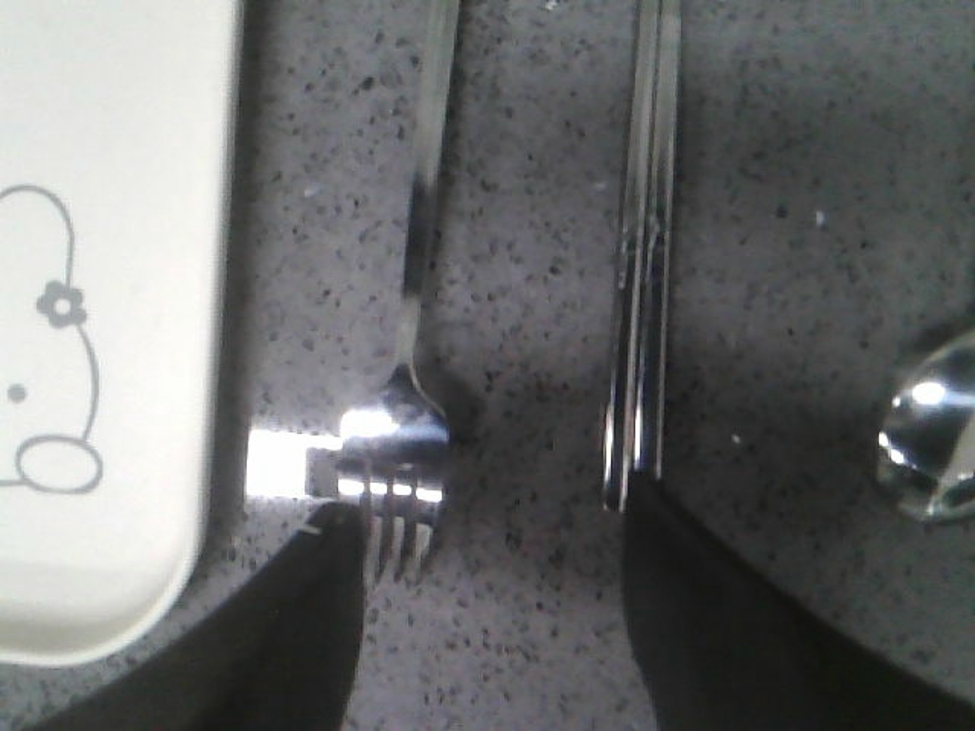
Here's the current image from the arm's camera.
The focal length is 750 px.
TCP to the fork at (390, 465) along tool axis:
0.055m
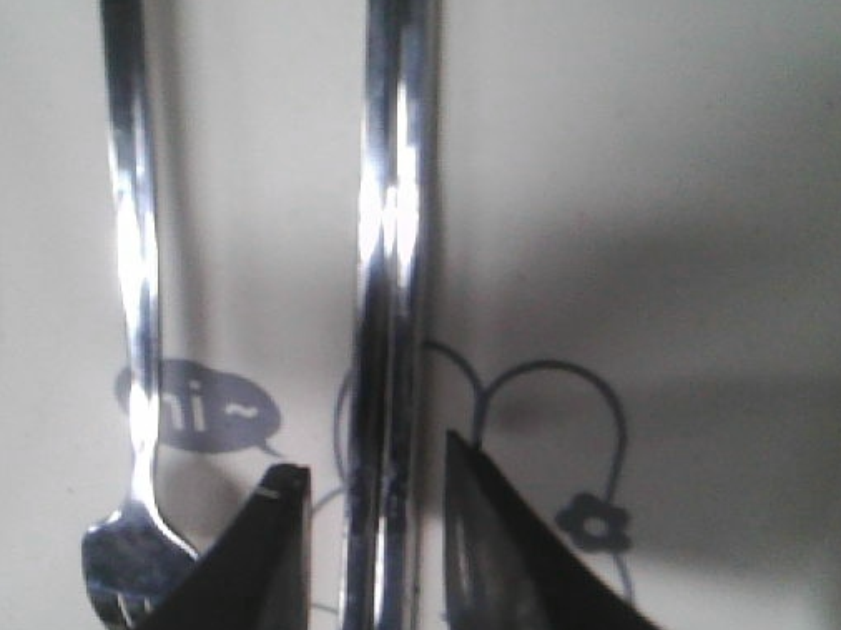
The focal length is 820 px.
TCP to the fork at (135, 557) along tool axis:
0.022m
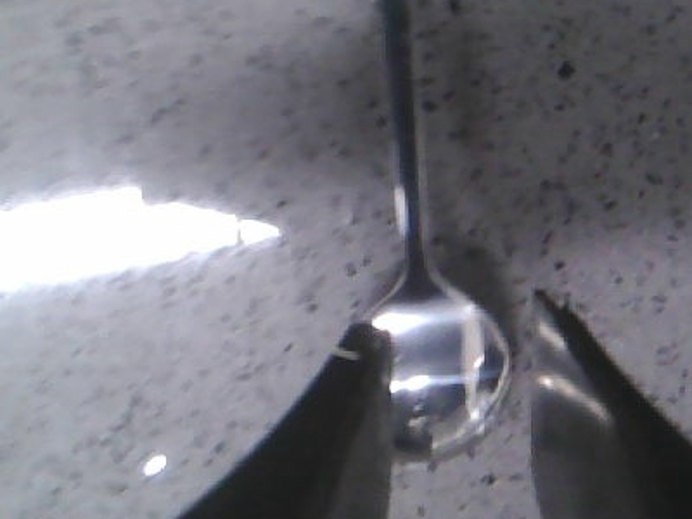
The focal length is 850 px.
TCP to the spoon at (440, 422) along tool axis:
0.056m
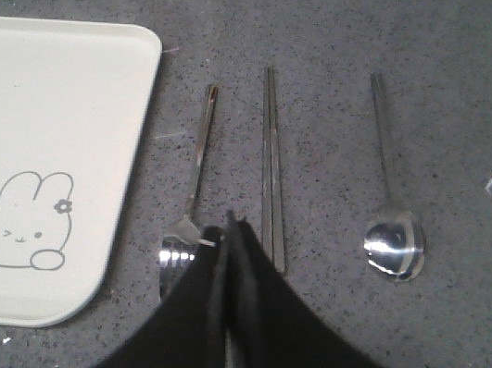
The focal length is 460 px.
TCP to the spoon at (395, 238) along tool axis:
0.149m
